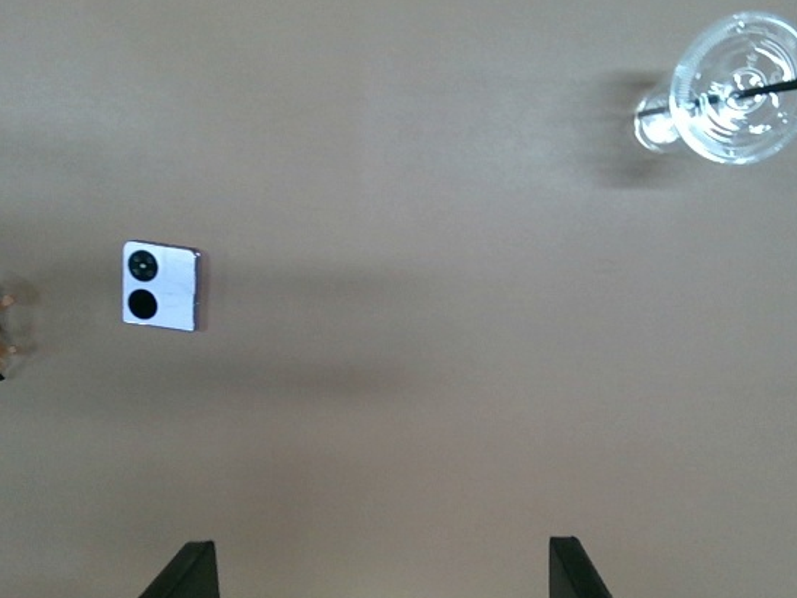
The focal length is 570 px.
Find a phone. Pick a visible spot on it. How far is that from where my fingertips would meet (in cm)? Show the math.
Where the fingertips would meet: pixel (383, 547), depth ≈ 16.4 cm
Phone: pixel (160, 271), depth ≈ 56.5 cm
Forward = object depth − fingertip depth = 56.5 − 16.4 = 40.1 cm
Right of the fingertips ≈ -25.1 cm
Down from the fingertips ≈ -13.2 cm
Distance = √(forward² + right² + down²) = √(40.1² + (-25.1)² + (-13.2)²) = 49.1 cm
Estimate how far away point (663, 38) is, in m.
0.503
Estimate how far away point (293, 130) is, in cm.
54.0
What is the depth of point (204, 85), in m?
0.534
